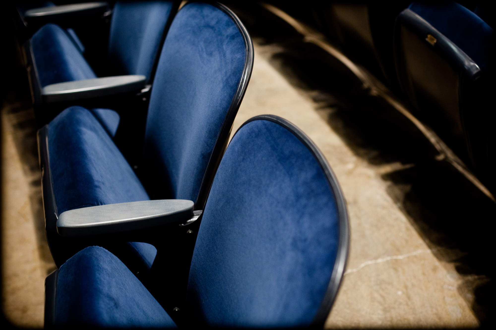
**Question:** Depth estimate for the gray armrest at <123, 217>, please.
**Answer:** About 1127 mm.

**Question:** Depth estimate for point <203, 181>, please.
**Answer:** About 1218 mm.

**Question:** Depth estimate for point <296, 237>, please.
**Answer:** About 832 mm.

